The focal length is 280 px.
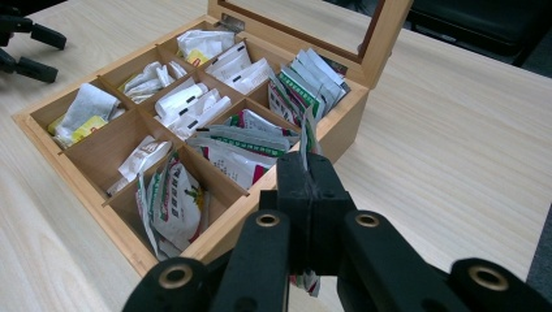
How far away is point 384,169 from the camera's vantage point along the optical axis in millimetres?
291

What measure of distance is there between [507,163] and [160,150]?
34.2 cm

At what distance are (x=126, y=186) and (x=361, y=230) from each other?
7.23 inches

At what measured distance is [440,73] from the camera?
0.383 meters

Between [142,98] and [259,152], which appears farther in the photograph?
[142,98]

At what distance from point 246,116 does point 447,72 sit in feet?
1.000

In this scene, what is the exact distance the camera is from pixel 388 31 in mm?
230

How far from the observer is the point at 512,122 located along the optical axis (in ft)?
1.068

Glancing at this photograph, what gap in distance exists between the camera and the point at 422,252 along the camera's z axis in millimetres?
240

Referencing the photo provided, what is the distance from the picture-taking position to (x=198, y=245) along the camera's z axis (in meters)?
0.174

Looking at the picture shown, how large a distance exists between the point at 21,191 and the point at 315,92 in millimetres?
314

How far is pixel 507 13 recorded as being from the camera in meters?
0.816

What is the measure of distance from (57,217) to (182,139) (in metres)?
0.150

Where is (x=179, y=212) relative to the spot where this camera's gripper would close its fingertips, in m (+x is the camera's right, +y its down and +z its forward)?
(-0.079, 0.035, 0.093)

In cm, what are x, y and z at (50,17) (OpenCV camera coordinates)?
(-40.9, -25.1, 51.0)

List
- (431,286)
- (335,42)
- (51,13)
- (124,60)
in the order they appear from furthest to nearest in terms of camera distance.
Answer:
(51,13) > (335,42) > (124,60) > (431,286)

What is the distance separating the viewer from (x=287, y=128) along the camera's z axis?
237 mm

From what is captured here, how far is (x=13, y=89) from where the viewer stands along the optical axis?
39.0 cm

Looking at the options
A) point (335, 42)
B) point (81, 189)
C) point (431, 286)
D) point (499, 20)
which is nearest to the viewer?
point (431, 286)

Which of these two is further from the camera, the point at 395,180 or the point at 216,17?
the point at 216,17

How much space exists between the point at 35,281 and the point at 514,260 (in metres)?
0.401

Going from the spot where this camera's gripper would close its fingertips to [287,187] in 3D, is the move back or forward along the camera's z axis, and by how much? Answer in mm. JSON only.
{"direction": "back", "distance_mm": 27}

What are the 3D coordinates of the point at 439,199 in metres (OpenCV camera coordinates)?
(0.157, 0.042, 0.269)

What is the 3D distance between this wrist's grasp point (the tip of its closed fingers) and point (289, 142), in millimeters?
112

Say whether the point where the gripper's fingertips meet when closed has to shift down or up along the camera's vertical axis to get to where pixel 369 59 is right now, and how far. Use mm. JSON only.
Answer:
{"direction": "up", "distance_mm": 92}

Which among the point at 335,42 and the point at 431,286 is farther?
the point at 335,42

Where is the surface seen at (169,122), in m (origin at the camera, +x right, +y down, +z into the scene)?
(-0.099, -0.031, 0.264)
